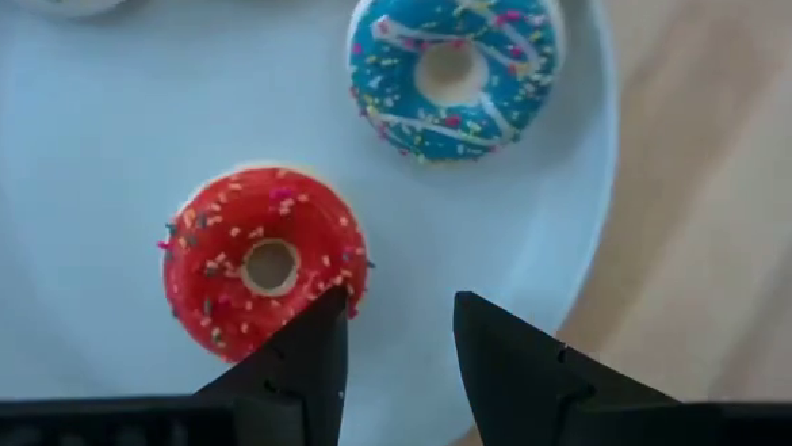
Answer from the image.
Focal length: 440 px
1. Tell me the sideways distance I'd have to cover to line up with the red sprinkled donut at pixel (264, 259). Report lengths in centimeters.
left: 3.7
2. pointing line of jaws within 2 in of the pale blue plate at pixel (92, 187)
no
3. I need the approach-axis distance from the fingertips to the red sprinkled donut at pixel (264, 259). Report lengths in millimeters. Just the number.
9
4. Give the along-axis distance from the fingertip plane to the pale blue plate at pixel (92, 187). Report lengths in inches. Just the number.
0.6
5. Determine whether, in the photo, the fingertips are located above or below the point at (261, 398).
above
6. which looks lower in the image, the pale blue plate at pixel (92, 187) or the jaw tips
the jaw tips
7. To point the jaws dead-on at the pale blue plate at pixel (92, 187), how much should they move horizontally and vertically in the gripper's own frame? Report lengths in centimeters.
left: 8.3; up: 2.7
